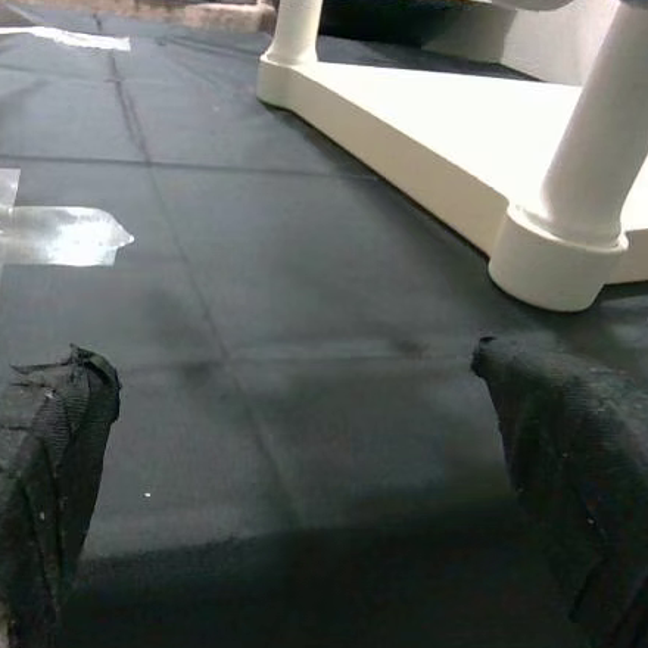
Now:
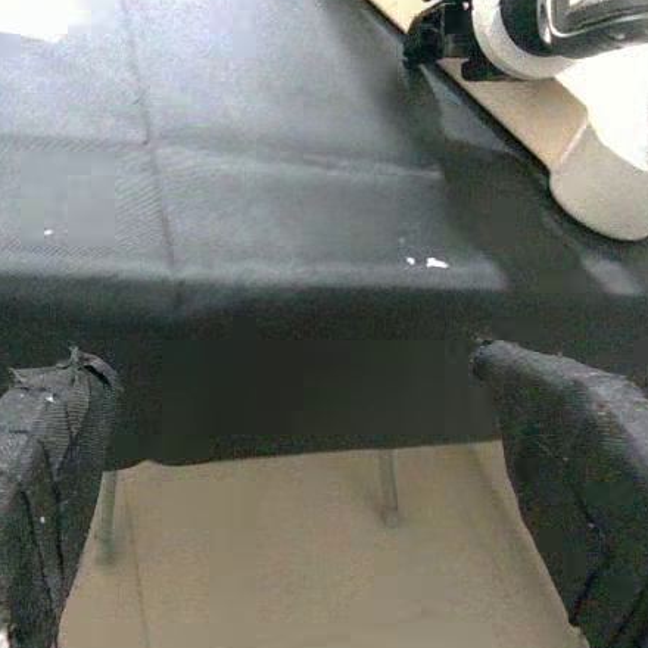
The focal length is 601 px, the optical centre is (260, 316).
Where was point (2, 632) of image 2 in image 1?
on the gripper
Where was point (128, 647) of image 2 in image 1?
out of view
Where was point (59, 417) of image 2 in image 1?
on the gripper
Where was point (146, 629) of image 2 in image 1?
out of view
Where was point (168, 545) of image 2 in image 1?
out of view
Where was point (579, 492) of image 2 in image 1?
on the gripper
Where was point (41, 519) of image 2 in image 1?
on the gripper
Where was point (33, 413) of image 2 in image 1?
on the gripper
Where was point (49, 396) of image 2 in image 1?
on the gripper
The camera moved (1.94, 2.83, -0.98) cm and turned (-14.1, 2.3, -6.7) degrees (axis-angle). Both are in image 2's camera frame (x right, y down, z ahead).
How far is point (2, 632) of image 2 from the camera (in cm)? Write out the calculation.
Match in image 1: it moves with the camera, so can't triangulate
Estimated depth ≈ 6.5 cm
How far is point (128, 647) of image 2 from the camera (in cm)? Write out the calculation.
Match in image 1: out of view, so can't triangulate
Estimated depth ≈ 75.1 cm
